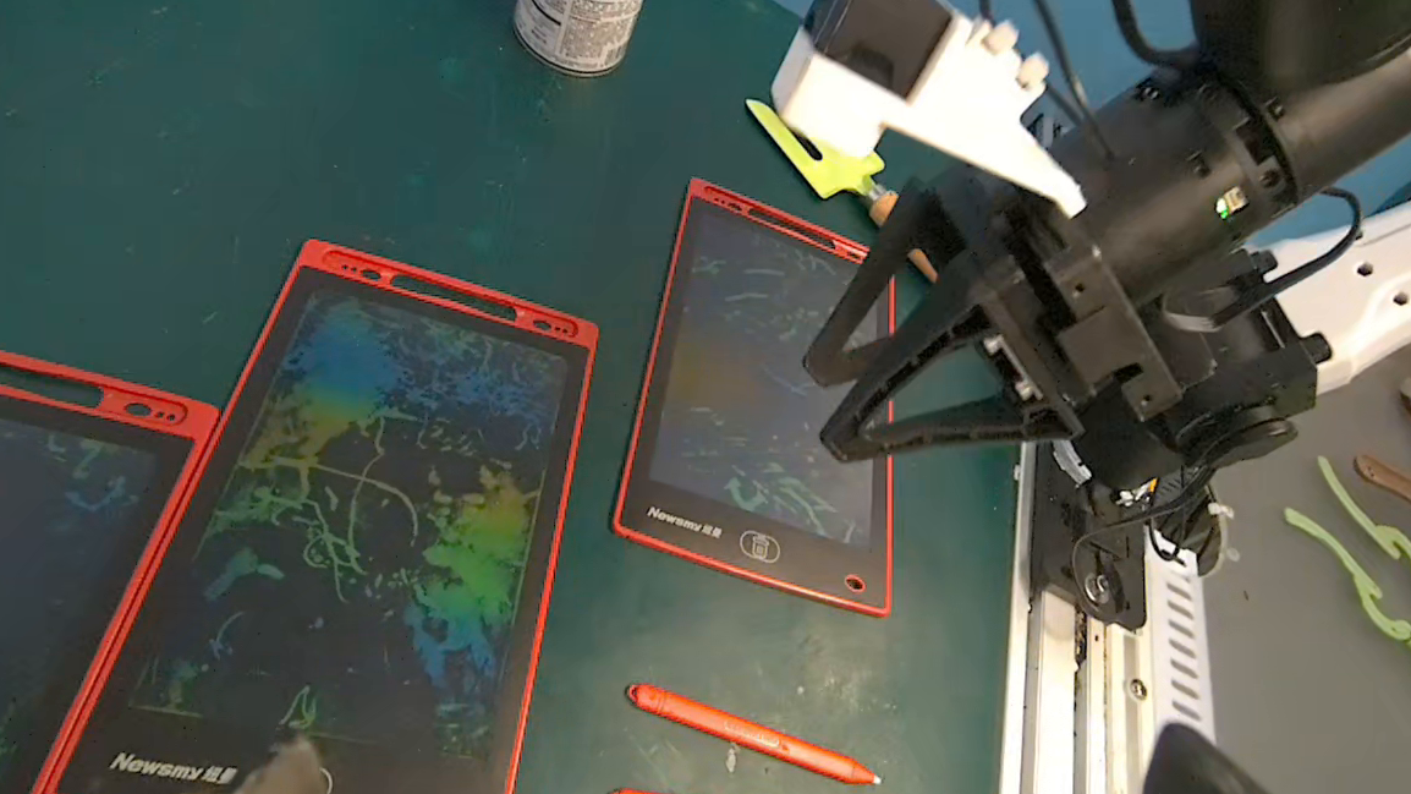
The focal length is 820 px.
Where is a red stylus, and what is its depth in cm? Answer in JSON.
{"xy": [655, 701], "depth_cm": 33.6}
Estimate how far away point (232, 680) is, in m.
0.29
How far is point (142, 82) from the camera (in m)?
0.39
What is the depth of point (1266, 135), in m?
0.23
